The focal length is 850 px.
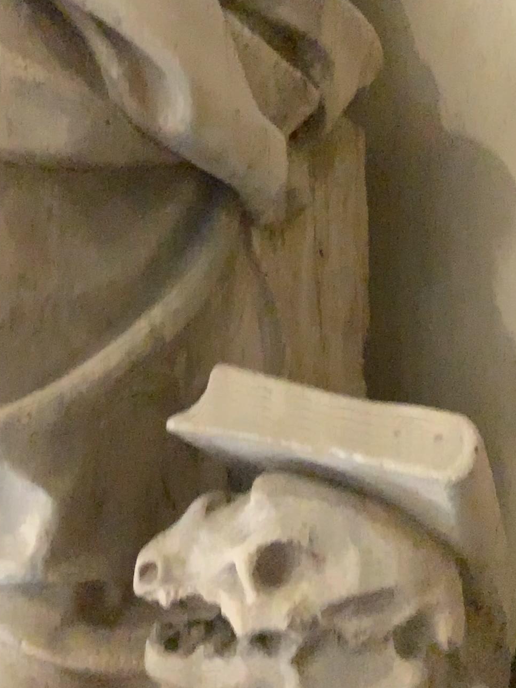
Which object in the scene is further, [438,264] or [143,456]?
[438,264]

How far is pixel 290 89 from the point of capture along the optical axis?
4.51 ft

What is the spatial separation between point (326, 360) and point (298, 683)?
2.12 ft

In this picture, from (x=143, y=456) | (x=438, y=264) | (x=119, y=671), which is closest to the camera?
(x=119, y=671)

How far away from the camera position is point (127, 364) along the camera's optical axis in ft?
3.84

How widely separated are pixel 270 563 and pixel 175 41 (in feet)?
2.25

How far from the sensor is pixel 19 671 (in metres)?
1.19

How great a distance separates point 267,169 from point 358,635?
0.66 m

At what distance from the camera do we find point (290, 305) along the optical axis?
150 centimetres

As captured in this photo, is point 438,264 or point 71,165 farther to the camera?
point 438,264

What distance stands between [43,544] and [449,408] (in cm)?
94

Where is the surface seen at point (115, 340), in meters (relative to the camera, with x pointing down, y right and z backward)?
(0.00, -0.20, -1.18)

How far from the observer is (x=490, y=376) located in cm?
169

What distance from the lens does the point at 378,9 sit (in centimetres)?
199

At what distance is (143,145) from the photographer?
1205 mm

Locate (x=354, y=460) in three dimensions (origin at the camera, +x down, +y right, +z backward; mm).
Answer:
(132, 110, -985)

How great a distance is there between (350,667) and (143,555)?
30cm

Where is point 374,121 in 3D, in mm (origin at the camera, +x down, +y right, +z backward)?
(-523, 274, -1994)

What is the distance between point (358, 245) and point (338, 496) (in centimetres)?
73

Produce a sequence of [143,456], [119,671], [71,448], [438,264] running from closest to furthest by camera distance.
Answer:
1. [71,448]
2. [119,671]
3. [143,456]
4. [438,264]

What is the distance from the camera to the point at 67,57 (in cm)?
111

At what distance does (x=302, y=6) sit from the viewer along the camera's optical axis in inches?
52.5

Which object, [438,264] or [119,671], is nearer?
[119,671]
